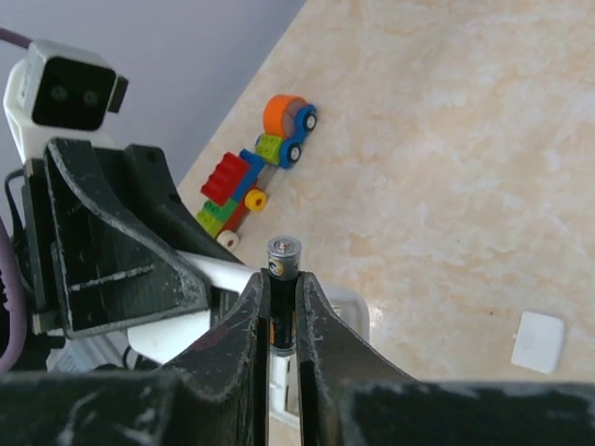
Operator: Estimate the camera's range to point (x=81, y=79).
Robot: 257 millimetres
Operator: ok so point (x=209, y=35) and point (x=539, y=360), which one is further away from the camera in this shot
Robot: point (x=209, y=35)
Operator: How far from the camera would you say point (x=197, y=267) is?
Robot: 203 millimetres
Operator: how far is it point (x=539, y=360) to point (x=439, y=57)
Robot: 367 millimetres
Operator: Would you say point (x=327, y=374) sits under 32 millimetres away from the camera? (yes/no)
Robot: no
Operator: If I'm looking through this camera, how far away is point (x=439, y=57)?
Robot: 577 millimetres
